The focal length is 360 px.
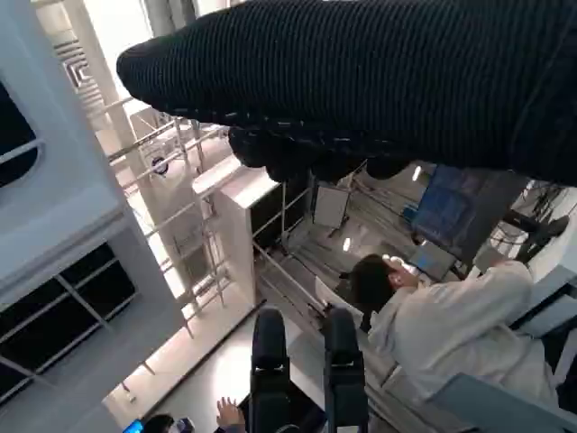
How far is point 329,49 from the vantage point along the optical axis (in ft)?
0.212

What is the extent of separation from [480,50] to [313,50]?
0.089ft

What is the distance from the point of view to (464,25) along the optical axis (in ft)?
0.182

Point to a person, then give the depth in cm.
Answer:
(433, 316), 103.4 cm

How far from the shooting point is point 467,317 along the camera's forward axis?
997mm

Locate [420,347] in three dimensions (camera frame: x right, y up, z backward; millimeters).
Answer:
(384, -383, -1044)

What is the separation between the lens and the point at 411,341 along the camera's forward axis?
1.063 meters

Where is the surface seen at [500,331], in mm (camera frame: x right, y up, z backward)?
(614, -335, -1038)

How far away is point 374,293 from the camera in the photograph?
1.227m

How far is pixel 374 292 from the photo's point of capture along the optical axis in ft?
4.027

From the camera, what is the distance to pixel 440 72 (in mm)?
58

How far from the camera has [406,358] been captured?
3.552 ft
